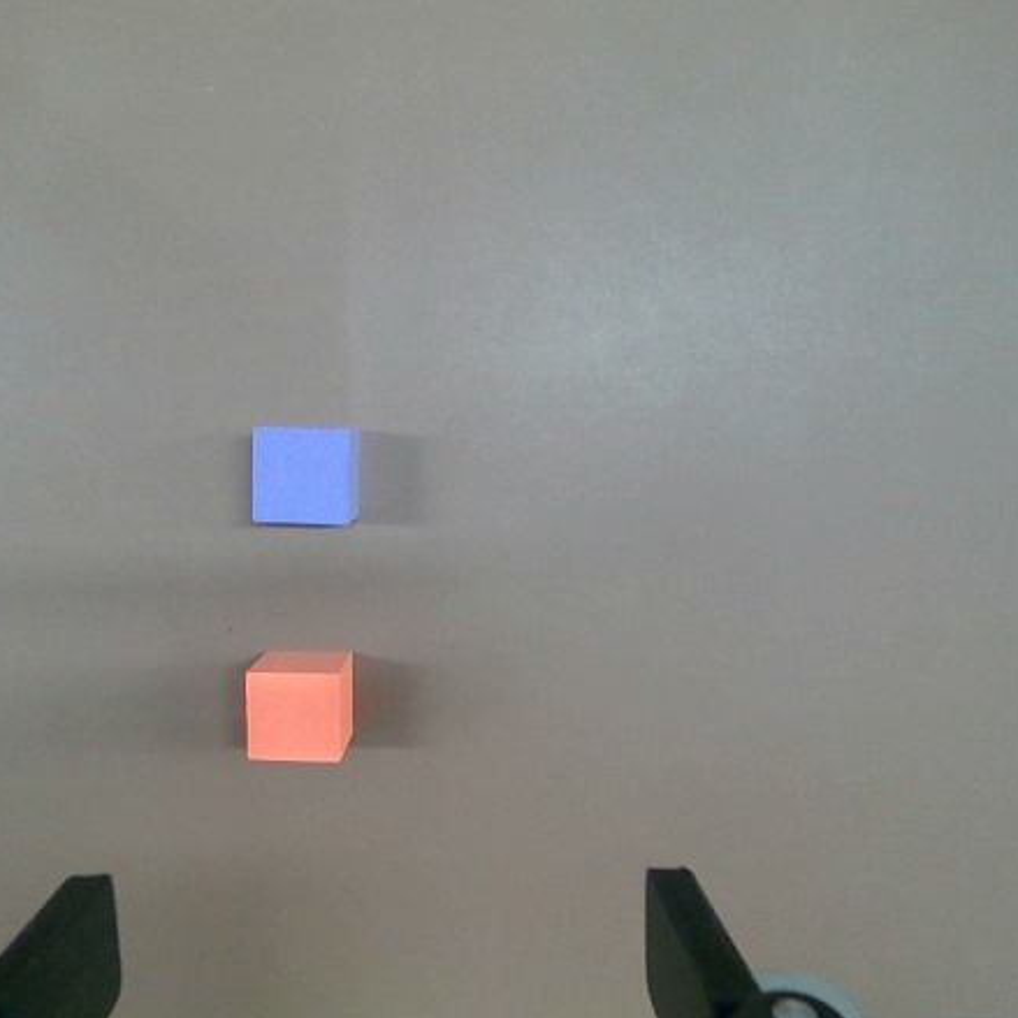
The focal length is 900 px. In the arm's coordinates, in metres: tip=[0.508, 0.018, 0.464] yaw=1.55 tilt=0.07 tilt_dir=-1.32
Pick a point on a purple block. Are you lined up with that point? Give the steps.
Purple block: at (304, 474)
Spot straight below the gripper: (466, 555)
Offset right in the image ≈ -0.098 m
Offset up in the image ≈ 0.060 m
Image right, in the arm's axes = (cos(yaw), sin(yaw)) = (cos(1.55), sin(1.55)) = (0.021, 1.000)
Image up, in the arm's axes = (-sin(yaw), cos(yaw)) = (-1.000, 0.021)
Move = offset right · image right + offset up · image up = -0.098 · (0.021, 1.000) + 0.060 · (-1.000, 0.021) = (-0.062, -0.097) m
Target = tip + move = (0.508, 0.018) + (-0.062, -0.097) = (0.446, -0.079) m
Distance to move = √((-0.062)² + (-0.097)²) = 0.115 m
Lined up (within 0.02 m)? 0.115 ≥ 0.02, so no
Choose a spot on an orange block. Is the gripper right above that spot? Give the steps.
Orange block: at (300, 706)
Spot straight below the gripper: (466, 555)
Offset right in the image ≈ -0.106 m
Offset up in the image ≈ -0.090 m
Image right, in the arm's axes = (cos(yaw), sin(yaw)) = (cos(1.55), sin(1.55)) = (0.021, 1.000)
Image up, in the arm's axes = (-sin(yaw), cos(yaw)) = (-1.000, 0.021)
Move = offset right · image right + offset up · image up = -0.106 · (0.021, 1.000) + (-0.090) · (-1.000, 0.021) = (0.088, -0.108) m
Target = tip + move = (0.508, 0.018) + (0.088, -0.108) = (0.596, -0.090) m
Distance to move = √(0.088² + (-0.108)²) = 0.139 m
Lined up (within 0.02 m)? 0.139 ≥ 0.02, so no
